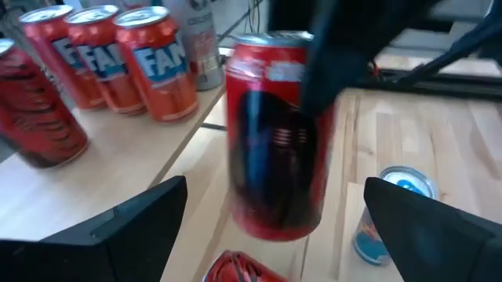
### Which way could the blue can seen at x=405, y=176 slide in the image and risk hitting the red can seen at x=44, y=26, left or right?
left

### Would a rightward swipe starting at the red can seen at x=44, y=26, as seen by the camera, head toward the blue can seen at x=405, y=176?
yes

